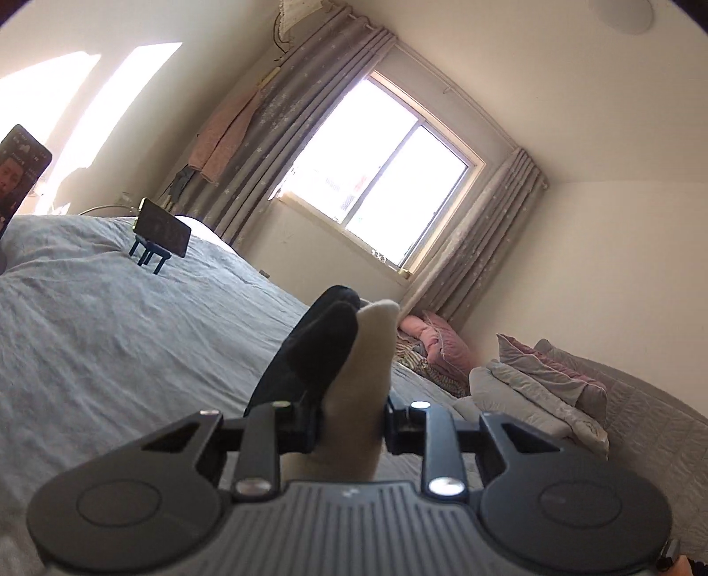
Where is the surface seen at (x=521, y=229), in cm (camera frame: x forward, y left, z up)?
(275.3, -162.3, 77.6)

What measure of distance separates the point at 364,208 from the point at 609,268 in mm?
1961

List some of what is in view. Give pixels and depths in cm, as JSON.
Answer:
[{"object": "small blue stand", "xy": [155, 248], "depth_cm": 58.7}, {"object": "wrinkled grey-blue bedsheet", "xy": [111, 346], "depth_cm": 29.4}]

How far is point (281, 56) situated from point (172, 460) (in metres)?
2.840

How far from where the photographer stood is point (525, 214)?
269.0 centimetres

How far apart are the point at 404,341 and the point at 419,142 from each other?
5.677ft

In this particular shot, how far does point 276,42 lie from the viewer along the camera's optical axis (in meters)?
1.772

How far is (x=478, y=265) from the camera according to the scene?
269.9cm

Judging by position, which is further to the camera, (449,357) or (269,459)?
(449,357)

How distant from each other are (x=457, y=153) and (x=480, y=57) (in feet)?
3.300

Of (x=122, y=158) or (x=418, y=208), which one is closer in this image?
(x=122, y=158)

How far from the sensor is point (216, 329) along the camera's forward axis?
56.5 centimetres

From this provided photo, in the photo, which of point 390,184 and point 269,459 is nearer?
point 269,459

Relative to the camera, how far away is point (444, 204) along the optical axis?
110.15 inches

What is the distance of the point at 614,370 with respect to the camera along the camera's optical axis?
52.63 inches

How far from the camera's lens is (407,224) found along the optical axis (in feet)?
9.154

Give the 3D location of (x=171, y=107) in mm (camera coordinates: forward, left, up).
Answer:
(1490, 1059, 1219)

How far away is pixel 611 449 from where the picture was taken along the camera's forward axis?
42.09 inches
